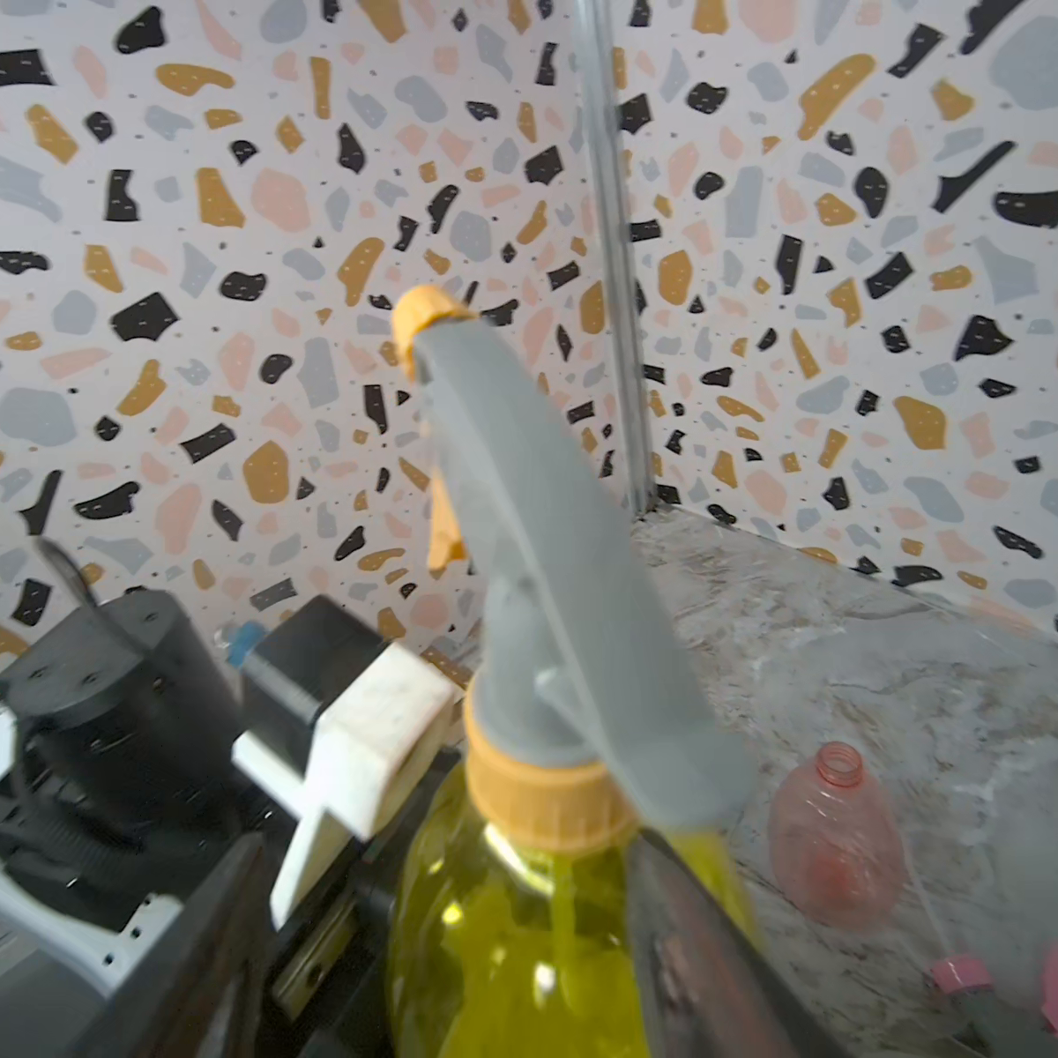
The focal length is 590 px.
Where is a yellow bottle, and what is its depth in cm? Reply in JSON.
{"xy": [512, 944], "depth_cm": 10.3}
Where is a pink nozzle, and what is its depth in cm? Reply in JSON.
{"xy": [961, 974], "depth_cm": 38.6}
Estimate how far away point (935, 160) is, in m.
0.515
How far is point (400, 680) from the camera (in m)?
0.144
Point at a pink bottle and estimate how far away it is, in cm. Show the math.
Location: (832, 843)
Edges: (804, 765), (862, 930)
Apparent size = √((862 − 804)² + (930 − 765)²) = 175 px
Real size ≈ 13.4 cm
Depth = focal length × real size ÷ apparent size = 590 × 13.4 ÷ 175 = 45.2 cm
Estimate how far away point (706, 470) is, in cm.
87.2
